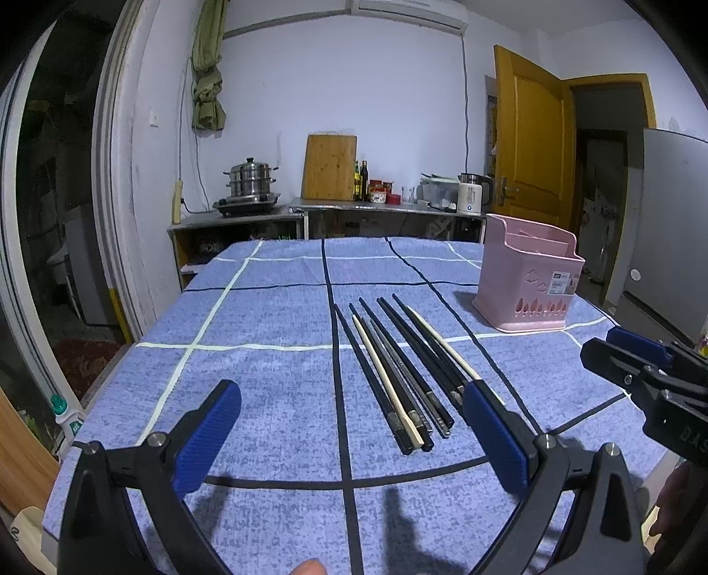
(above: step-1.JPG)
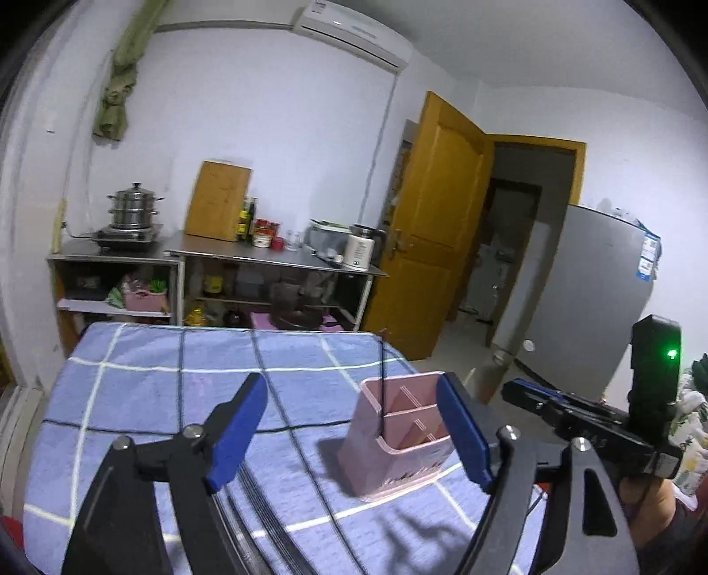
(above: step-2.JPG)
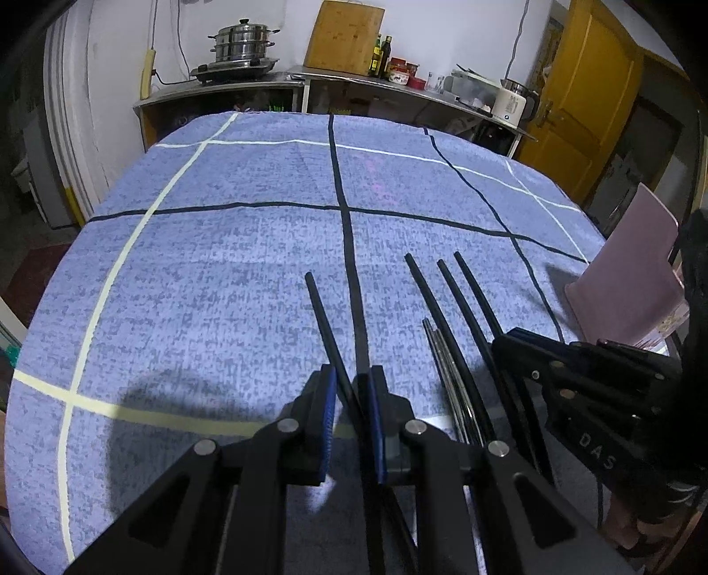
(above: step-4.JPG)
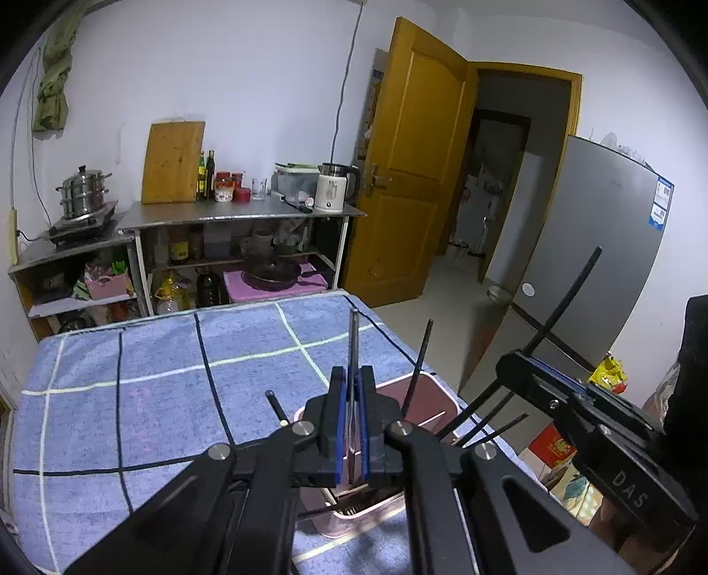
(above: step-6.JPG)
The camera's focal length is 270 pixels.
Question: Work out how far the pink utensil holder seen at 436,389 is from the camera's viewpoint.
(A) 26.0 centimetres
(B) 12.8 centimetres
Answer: A

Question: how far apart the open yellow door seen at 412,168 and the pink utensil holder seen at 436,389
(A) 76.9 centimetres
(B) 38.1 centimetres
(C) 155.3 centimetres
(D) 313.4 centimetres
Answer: C

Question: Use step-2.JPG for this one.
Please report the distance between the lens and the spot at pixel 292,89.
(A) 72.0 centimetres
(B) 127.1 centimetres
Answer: B

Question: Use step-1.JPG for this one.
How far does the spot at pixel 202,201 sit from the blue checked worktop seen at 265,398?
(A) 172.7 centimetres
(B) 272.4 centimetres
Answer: A

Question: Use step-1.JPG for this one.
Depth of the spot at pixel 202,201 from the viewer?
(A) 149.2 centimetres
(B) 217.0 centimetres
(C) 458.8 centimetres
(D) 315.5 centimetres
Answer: A

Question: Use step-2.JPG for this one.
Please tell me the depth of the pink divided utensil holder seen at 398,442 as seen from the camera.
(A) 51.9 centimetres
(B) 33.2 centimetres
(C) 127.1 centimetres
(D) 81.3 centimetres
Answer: B

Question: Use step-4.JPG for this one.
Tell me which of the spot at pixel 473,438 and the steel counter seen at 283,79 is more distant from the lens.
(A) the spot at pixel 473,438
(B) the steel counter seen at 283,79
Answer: B

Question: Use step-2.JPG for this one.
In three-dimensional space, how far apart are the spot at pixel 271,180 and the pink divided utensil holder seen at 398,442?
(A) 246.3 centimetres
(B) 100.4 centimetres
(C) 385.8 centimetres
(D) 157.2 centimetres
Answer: D

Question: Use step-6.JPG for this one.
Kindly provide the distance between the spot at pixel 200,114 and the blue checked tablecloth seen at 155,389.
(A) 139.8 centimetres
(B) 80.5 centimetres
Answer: A

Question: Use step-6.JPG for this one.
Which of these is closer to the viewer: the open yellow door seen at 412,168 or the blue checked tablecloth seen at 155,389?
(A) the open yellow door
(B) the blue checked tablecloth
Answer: B

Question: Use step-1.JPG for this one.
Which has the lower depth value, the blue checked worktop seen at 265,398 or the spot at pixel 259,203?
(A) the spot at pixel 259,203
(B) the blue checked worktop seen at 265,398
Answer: B

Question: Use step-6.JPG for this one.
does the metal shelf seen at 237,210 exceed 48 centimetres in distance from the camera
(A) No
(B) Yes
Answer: B

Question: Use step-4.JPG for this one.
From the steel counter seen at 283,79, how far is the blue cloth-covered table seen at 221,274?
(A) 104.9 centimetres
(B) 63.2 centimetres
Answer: A

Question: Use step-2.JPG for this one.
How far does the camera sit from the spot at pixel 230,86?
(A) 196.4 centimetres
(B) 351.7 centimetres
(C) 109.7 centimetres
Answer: C

